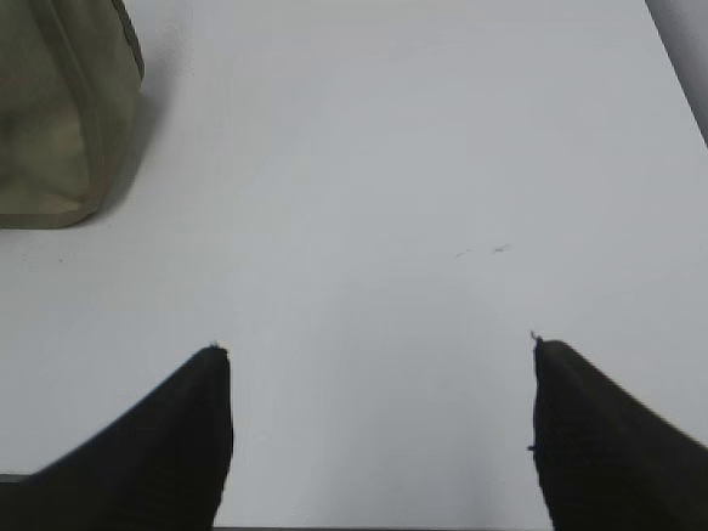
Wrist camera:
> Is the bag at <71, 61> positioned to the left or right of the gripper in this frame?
left
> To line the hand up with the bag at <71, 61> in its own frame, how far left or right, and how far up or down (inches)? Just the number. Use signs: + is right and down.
-7.2, -1.5
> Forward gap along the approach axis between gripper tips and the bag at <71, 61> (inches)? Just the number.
11.3
